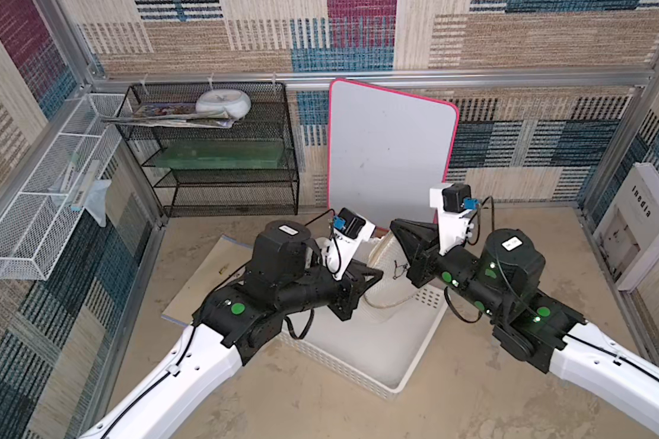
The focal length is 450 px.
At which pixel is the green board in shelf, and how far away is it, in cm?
(175, 155), 100.5 cm
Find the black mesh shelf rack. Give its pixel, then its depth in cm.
(204, 153), 100.9 cm
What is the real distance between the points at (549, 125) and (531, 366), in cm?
73.1
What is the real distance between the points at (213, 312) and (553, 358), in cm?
39.9
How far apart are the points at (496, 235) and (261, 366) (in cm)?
60.8
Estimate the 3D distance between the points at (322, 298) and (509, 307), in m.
0.240
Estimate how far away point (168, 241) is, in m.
1.177
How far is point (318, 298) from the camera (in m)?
0.606
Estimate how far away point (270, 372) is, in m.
0.937
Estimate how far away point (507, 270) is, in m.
0.517
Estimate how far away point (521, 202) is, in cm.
127.6
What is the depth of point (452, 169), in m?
1.180
